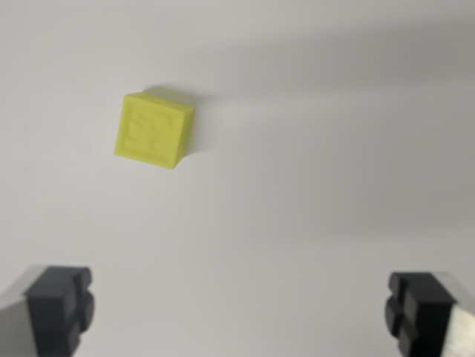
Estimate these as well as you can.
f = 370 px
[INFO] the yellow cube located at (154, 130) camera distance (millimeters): 337
